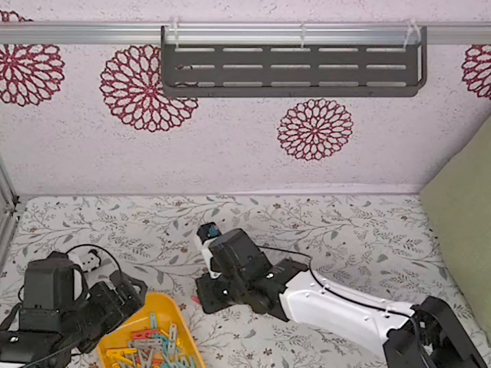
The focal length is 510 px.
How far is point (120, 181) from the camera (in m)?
1.255
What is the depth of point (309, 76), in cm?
95.4
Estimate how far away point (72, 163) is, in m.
1.204
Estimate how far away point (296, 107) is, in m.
1.108
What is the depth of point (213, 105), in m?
1.101
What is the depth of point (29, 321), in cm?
62.5
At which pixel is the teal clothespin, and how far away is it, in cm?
(172, 365), 94.0 cm
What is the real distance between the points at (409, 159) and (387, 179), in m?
0.074
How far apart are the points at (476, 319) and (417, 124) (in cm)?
44.7
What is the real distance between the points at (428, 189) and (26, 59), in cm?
92.9
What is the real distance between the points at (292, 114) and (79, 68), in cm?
45.6
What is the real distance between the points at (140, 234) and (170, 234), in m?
0.070
